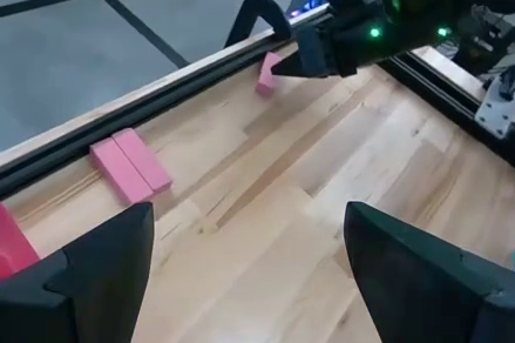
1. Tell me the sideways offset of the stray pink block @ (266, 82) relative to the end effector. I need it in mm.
right 53
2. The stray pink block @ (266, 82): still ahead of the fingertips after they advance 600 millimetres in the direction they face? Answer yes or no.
No.
